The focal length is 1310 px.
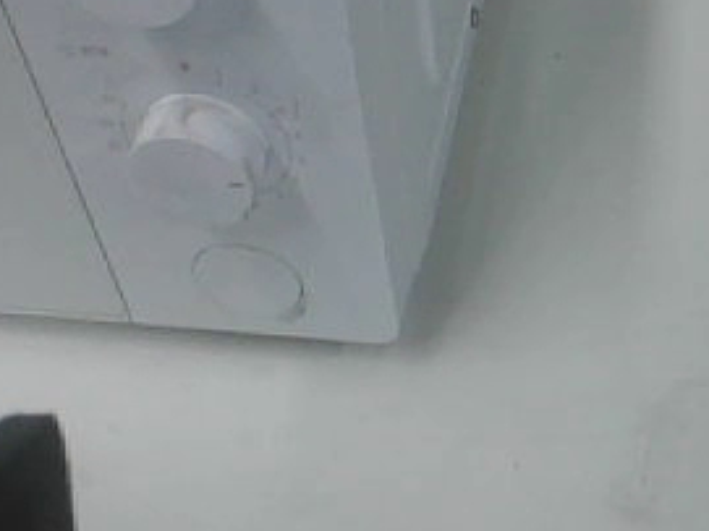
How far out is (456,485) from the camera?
1.381 ft

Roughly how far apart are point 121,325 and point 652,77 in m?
0.235

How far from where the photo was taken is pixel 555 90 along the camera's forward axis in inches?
20.97

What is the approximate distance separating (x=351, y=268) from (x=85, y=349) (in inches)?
4.65

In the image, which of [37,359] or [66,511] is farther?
[37,359]

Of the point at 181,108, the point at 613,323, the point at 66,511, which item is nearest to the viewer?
the point at 66,511

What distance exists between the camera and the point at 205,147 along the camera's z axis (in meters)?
0.354

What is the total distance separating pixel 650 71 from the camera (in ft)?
1.750

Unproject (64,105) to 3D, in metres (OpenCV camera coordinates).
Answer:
(-0.083, -0.046, 0.377)

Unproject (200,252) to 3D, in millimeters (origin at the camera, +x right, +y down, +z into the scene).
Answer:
(-49, -4, 419)

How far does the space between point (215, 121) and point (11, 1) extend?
6.2 cm

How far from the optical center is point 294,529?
0.419 metres

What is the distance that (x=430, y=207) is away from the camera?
18.23 inches

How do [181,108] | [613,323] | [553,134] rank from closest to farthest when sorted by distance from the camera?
[181,108]
[613,323]
[553,134]

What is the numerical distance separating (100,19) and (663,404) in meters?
0.219

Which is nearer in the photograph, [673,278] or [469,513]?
[469,513]

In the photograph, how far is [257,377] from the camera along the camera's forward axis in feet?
1.501

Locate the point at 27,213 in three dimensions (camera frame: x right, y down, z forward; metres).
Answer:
(-0.103, -0.017, 0.421)

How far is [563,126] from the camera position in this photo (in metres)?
0.518

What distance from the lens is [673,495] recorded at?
410 millimetres

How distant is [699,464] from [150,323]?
7.44 inches

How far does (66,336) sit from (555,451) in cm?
18.0
